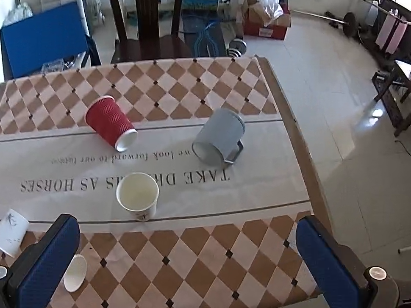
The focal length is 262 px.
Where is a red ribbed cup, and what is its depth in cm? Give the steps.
Location: (111, 122)
Edges: (92, 104), (133, 141)
Size in the image = √((133 − 92)² + (141 − 104)²) = 55 px
Real size ≈ 12.8 cm
Depth = focal length × real size ÷ size in the image = 262 × 12.8 ÷ 55 = 61.0 cm
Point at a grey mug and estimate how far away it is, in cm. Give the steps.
Location: (219, 137)
Edges: (205, 163), (239, 113)
Size in the image = √((239 − 205)² + (163 − 113)²) = 60 px
Real size ≈ 13.1 cm
Depth = focal length × real size ÷ size in the image = 262 × 13.1 ÷ 60 = 57.2 cm
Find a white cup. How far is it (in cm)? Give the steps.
Location: (138, 195)
Edges: (118, 183), (156, 203)
Size in the image = √((156 − 118)² + (203 − 183)²) = 43 px
Real size ≈ 7.9 cm
Depth = focal length × real size ÷ size in the image = 262 × 7.9 ÷ 43 = 48.1 cm
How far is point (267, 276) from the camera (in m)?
0.441
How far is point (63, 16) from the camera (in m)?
1.157
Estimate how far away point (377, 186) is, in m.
1.329
